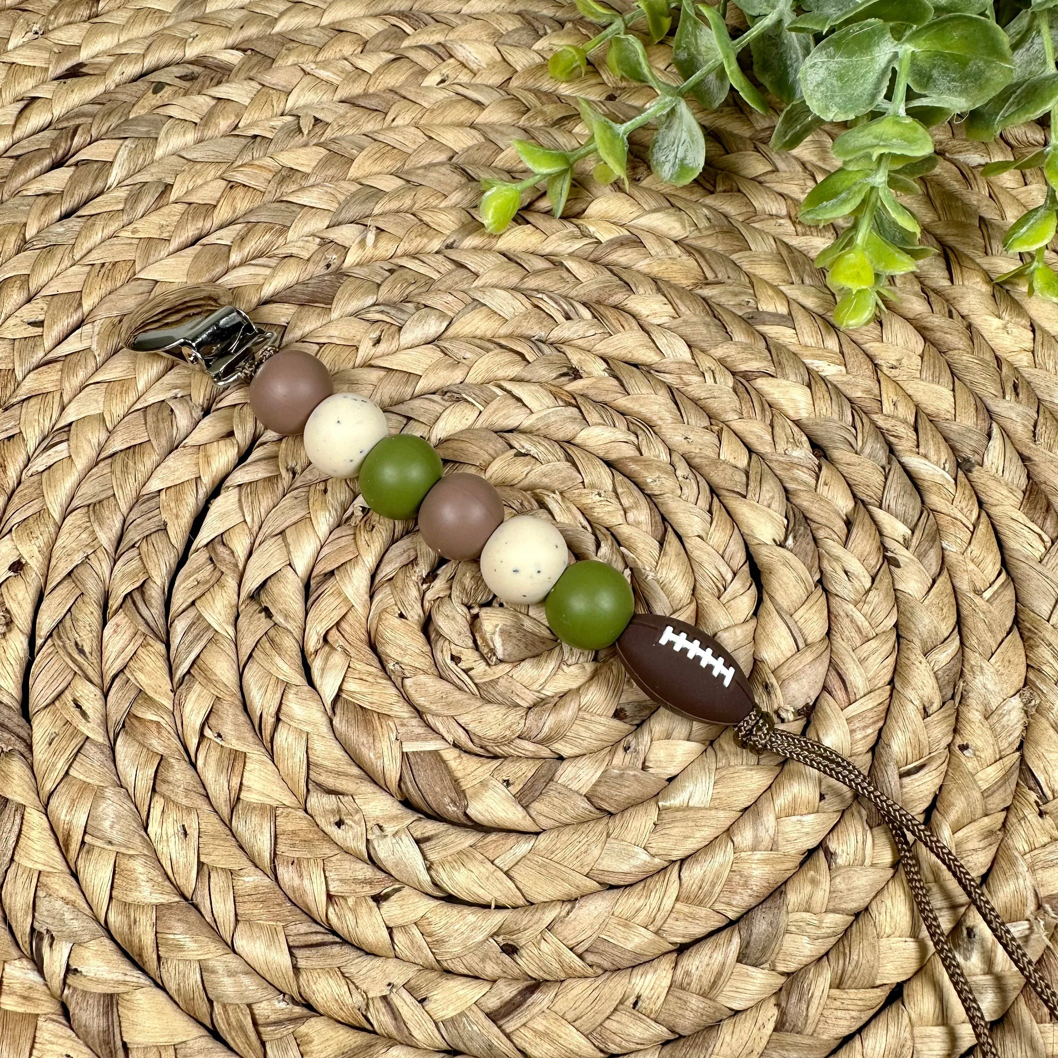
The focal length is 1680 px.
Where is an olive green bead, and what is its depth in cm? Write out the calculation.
Position in the image: (589, 605)
Endpoints: (569, 644), (611, 566)
Apparent size = √((611 - 569)² + (644 - 566)²) = 89 px
Actual size ≈ 1.5 cm
Distance = focal length × actual size / apparent size = 1680 × 1.5 / 89 = 28.3 cm
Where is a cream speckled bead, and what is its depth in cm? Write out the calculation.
Position in the image: (524, 559)
Endpoints: (496, 597), (550, 522)
Apparent size = √((550 - 496)² + (597 - 522)²) = 92 px
Actual size ≈ 1.6 cm
Distance = focal length × actual size / apparent size = 1680 × 1.6 / 92 = 29.2 cm
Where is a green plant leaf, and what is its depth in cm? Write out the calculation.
Position in the image: (959, 61)
Endpoints: (908, 68), (1009, 54)
Apparent size = √((1009 - 908)² + (68 - 54)²) = 102 px
Actual size ≈ 1.7 cm
Distance = focal length × actual size / apparent size = 1680 × 1.7 / 102 = 28.0 cm
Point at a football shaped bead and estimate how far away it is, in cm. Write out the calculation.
Position in the image: (685, 670)
Endpoints: (624, 629), (750, 712)
Apparent size = √((750 - 624)² + (712 - 629)²) = 151 px
Actual size ≈ 2.6 cm
Distance = focal length × actual size / apparent size = 1680 × 2.6 / 151 = 28.9 cm
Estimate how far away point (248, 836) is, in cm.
28.7
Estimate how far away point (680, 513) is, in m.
0.31
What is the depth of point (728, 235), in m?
0.33
